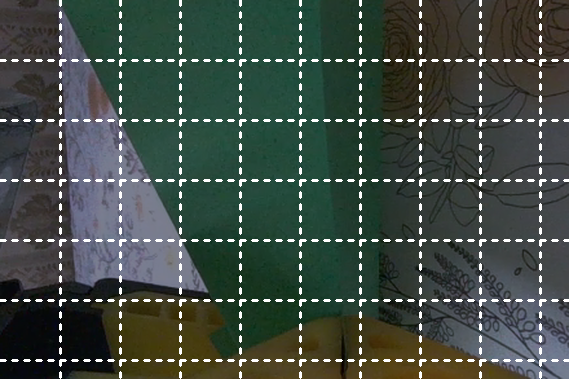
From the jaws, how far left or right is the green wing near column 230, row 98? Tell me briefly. About 24 millimeters left.
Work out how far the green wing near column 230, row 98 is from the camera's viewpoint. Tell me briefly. Roughly 111 millimeters.
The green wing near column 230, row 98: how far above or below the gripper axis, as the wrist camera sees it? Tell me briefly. A correction of 35 millimeters up.
